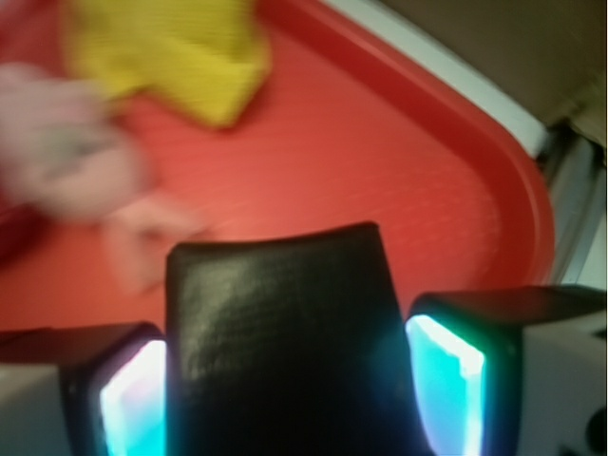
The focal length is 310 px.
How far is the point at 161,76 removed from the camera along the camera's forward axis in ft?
0.44

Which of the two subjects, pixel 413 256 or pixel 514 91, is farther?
pixel 514 91

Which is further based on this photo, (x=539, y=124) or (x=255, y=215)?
(x=539, y=124)

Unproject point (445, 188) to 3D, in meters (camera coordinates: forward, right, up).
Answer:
(0.153, 0.077, 0.022)

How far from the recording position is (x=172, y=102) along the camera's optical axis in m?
0.15

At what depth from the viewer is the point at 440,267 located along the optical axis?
14.5 centimetres

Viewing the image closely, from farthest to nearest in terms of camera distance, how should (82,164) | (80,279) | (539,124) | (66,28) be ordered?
(539,124), (66,28), (80,279), (82,164)

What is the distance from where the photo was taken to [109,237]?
134mm

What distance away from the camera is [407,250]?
0.14 metres

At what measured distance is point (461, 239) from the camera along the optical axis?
14.9 cm

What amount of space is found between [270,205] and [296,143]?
3.3cm

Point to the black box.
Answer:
(286, 314)

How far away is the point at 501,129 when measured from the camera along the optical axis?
142 mm

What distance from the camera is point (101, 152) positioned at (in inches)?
4.42

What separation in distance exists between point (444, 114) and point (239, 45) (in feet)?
0.33

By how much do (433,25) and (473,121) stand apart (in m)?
0.07

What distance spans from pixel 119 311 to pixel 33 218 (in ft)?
0.17

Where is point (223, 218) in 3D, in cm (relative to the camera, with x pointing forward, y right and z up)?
(14.1, -2.9, 0.6)
